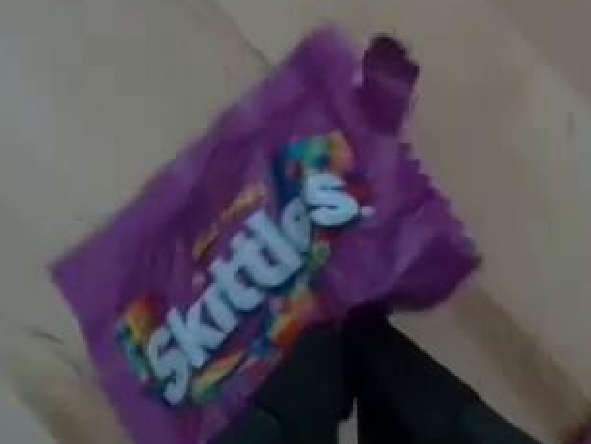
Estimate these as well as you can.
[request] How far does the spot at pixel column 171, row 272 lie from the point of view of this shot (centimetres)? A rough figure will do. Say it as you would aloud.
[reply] Thirteen centimetres
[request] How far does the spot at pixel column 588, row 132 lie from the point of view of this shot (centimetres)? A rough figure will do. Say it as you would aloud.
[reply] Fourteen centimetres
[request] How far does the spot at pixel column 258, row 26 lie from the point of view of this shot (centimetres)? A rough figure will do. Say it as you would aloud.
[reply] Fourteen centimetres
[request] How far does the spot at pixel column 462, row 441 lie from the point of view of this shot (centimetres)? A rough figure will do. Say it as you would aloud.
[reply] Six centimetres
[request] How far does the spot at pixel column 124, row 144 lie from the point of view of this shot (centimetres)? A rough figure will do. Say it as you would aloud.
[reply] Fourteen centimetres
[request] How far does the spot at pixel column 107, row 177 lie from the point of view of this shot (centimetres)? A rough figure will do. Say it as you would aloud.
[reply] Fourteen centimetres
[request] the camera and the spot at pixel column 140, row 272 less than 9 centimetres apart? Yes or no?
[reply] No
